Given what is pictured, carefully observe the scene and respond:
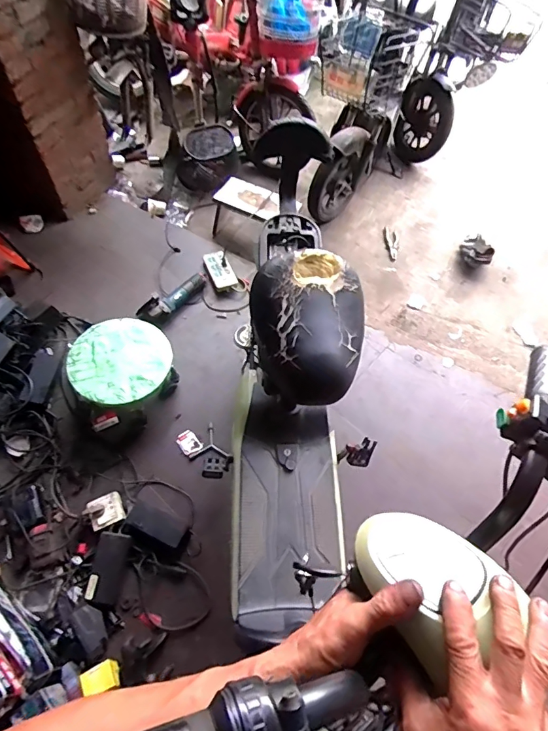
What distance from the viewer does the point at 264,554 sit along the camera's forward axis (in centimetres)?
96.3

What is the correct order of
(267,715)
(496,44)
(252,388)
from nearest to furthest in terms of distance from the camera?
1. (267,715)
2. (252,388)
3. (496,44)

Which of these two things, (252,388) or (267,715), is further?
(252,388)

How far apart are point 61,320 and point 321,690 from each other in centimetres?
148.5

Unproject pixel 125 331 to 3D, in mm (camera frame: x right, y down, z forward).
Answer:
(-467, -106, 1404)

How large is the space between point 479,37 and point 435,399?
5.251ft

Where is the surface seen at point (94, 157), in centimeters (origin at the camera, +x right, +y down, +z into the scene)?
(-70.6, -81.7, 175.2)

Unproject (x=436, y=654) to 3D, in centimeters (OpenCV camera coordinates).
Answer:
(11.8, 21.0, 32.4)

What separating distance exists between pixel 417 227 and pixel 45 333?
1.616 metres

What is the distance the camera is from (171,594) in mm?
1210

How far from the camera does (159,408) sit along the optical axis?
1444 mm

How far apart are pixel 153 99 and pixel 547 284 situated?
1.814m

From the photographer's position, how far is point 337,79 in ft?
4.940

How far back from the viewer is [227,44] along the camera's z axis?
6.512 ft

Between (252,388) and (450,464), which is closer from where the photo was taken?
(252,388)

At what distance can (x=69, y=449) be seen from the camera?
1.338 metres

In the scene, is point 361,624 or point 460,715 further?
point 361,624

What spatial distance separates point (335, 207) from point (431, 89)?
0.765 meters

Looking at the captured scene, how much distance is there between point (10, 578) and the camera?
1171 millimetres

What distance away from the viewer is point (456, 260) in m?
1.938

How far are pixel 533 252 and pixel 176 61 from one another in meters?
1.738

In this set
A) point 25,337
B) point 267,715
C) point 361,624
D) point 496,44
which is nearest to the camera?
point 267,715

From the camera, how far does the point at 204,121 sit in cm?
200.4
